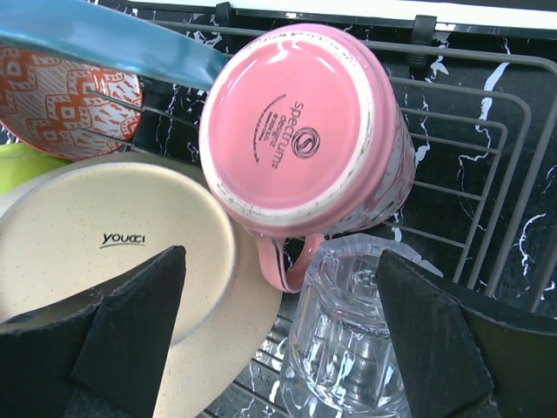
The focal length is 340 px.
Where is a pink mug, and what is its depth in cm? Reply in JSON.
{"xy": [300, 131], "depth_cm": 13.2}
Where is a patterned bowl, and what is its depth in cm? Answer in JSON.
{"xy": [62, 100], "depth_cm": 30.6}
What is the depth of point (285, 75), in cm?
13.5
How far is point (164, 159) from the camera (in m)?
0.253
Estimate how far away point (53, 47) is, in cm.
12.3
